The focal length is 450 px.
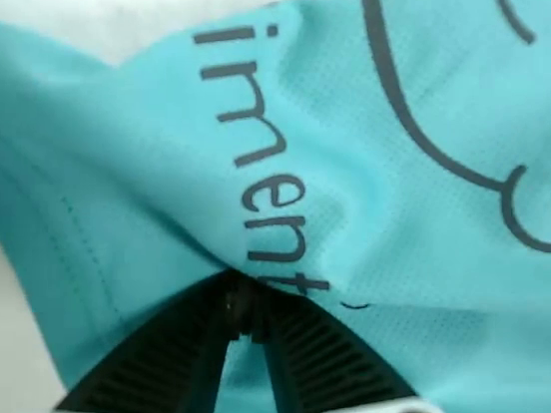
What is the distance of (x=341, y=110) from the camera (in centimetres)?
10.2

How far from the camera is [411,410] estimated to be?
0.252 feet

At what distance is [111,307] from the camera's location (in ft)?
0.39

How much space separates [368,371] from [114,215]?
0.223ft

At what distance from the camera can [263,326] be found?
0.362 ft

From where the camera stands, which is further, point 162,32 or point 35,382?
point 35,382

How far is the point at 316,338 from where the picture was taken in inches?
3.84

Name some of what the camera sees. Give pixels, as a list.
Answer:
- teal shirt [401,225]

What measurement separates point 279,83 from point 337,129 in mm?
17

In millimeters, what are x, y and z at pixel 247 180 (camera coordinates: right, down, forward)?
(-6, -6, 103)

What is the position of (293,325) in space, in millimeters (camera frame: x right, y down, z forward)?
(4, 27, 102)

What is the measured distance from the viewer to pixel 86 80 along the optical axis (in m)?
0.09

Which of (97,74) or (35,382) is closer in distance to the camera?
(97,74)

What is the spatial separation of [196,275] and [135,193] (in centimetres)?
2.7

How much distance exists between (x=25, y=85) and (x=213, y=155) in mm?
40

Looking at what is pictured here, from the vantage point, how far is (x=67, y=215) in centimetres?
10.9

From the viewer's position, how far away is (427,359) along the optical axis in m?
0.13
